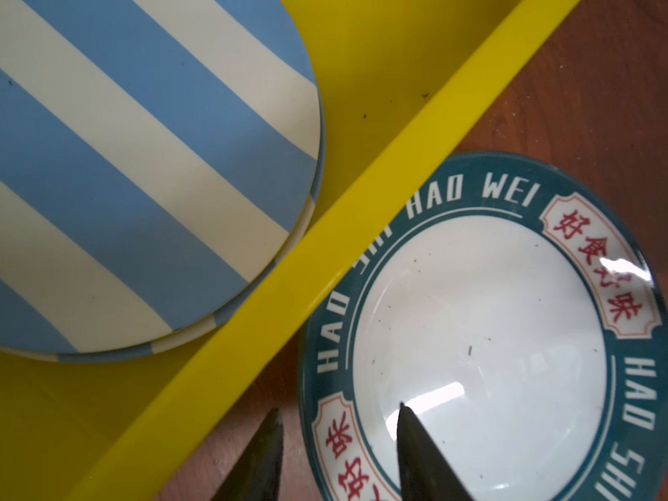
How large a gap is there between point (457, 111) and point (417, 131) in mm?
13

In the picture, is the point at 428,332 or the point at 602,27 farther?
the point at 602,27

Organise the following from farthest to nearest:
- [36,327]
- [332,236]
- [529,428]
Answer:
[529,428], [36,327], [332,236]

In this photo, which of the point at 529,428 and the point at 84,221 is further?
the point at 529,428

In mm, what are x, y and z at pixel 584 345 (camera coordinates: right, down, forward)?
(150, 53, 161)

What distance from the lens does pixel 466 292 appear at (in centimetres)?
15.7

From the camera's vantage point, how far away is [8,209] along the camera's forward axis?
0.419 ft

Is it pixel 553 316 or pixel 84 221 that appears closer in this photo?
pixel 84 221

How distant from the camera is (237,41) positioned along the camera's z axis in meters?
0.152

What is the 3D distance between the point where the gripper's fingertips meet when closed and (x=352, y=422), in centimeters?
5.3

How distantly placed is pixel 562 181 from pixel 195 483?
25.2 centimetres

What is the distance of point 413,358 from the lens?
14.6 centimetres

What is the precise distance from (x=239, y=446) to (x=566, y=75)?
32.4 cm

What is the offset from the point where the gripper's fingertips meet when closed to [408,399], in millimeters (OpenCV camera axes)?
(38, 20, 52)

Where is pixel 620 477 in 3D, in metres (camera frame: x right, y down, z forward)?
(0.154, 0.114, 0.142)

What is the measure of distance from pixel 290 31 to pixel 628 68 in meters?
0.272

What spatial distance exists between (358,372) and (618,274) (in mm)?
163

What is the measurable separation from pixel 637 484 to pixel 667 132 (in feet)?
0.810

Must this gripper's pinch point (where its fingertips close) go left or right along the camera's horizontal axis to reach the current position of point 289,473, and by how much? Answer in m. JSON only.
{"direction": "left", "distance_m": 0.025}

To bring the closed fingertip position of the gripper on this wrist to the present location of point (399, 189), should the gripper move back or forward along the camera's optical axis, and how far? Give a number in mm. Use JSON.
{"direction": "back", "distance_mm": 22}

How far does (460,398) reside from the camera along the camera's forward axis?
0.148 meters

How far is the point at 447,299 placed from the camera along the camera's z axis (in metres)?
0.153

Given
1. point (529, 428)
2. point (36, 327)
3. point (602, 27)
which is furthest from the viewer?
point (602, 27)

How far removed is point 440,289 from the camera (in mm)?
153

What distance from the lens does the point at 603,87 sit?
0.218 metres

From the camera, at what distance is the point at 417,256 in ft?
0.495

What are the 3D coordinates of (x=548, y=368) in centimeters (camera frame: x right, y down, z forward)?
(12.6, 6.5, 15.8)
